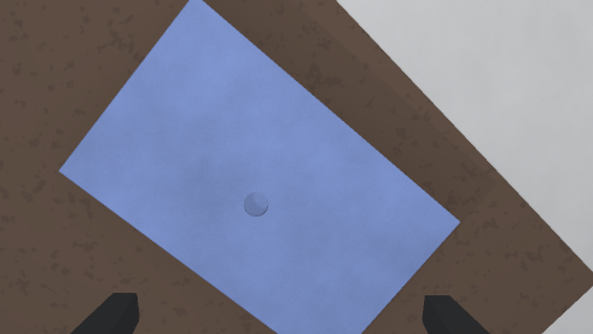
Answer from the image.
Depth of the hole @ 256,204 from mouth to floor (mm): 4
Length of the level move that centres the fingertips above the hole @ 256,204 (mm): 11
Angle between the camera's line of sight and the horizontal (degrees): 80
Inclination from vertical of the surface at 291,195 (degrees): 90
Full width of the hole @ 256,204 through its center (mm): 14
